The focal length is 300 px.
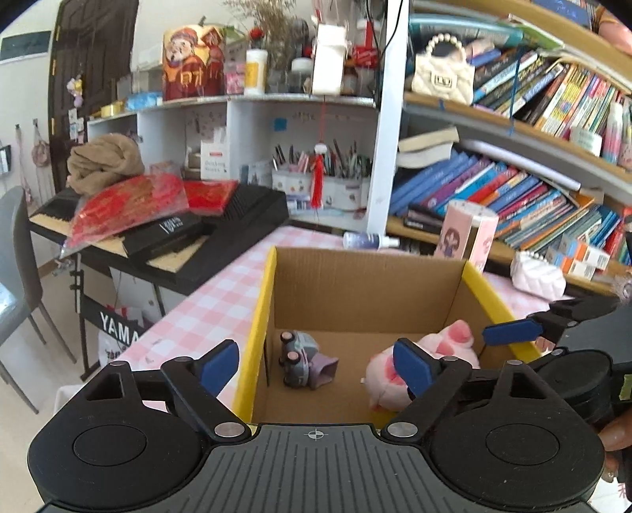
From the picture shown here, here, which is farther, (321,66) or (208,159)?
(208,159)

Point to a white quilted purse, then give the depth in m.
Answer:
(537, 276), 0.460 m

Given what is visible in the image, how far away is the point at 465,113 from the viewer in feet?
1.542

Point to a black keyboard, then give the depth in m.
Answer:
[221,232], 0.539 m

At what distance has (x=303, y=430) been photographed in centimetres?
6.0

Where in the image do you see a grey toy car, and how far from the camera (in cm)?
[300, 358], 27.9 cm

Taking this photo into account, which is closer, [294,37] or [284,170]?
[294,37]

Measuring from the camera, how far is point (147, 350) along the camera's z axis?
0.309 metres

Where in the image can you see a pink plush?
(431,343)

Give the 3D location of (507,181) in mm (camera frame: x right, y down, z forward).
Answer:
(425, -203, 538)

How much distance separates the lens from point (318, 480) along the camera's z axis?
0.149 feet

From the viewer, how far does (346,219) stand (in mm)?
735

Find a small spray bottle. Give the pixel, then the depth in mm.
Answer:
(367, 239), 579 mm

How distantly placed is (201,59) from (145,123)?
32.3 cm

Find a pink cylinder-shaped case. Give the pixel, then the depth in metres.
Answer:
[468, 236], 0.362 metres

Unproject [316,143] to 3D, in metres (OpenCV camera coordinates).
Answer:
(-0.005, -0.392, 0.836)

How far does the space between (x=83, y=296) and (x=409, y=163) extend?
1224 millimetres

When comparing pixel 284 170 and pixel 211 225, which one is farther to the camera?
pixel 284 170

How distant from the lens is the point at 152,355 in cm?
30.4

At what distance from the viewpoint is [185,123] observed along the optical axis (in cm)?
94.2

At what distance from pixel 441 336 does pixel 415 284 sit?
0.115 meters

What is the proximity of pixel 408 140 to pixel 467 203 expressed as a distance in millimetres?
235

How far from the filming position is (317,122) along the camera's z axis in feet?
2.684
